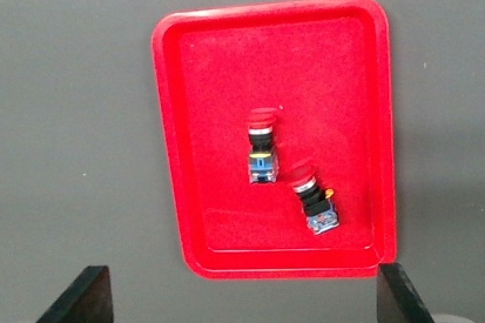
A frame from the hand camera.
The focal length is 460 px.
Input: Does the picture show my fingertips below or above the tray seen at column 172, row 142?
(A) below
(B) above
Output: (A)
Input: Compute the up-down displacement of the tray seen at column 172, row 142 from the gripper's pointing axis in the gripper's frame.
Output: Up by 0.3 cm.
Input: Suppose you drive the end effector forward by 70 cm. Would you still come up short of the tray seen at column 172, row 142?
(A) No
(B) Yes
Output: (A)
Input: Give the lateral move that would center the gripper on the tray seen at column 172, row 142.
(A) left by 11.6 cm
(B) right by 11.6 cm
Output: (A)
